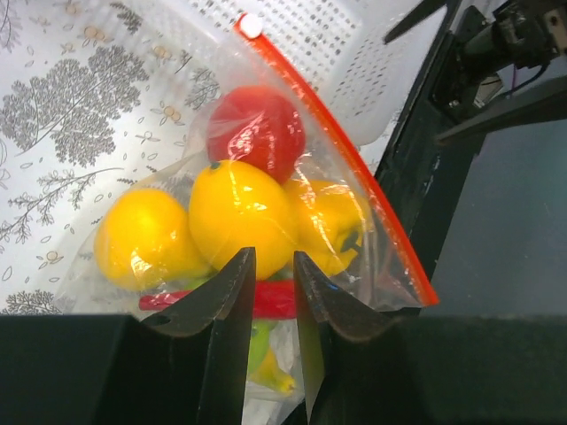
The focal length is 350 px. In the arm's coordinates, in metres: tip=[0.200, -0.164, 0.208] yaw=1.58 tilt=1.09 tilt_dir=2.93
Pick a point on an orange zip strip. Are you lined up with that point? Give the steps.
Orange zip strip: at (260, 43)
Where the gripper would land if lowered straight down: (193, 266)
Offset right in the picture ≈ 0.019 m
Offset up in the picture ≈ 0.157 m
Picture right, in the arm's axes = (cos(yaw), sin(yaw)) = (cos(1.58), sin(1.58)) = (-0.009, 1.000)
Picture up, in the arm's axes = (-sin(yaw), cos(yaw)) = (-1.000, -0.009)
Move = offset right * picture right + offset up * picture up = 0.019 * (-0.009, 1.000) + 0.157 * (-1.000, -0.009) = (-0.157, 0.018) m
Target = tip + move = (0.200, -0.164) + (-0.157, 0.018) = (0.043, -0.146) m
Length of the move = sqrt((-0.157)^2 + 0.018^2) = 0.158 m
Lined up (within 0.02 m)? 0.158 >= 0.02, so no
